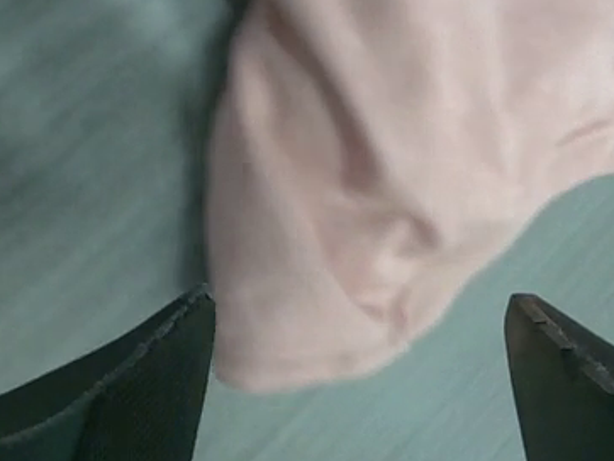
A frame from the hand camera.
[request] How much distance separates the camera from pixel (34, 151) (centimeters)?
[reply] It's about 17.2 centimeters away.
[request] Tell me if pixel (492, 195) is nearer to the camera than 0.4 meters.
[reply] yes
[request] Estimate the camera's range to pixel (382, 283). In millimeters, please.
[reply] 212 millimeters from the camera.
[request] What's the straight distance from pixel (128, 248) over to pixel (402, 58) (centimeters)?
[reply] approx 9.3 centimeters
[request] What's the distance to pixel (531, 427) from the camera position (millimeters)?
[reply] It's 122 millimeters away.
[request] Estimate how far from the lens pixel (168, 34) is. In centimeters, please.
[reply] Close to 17.6 centimeters.
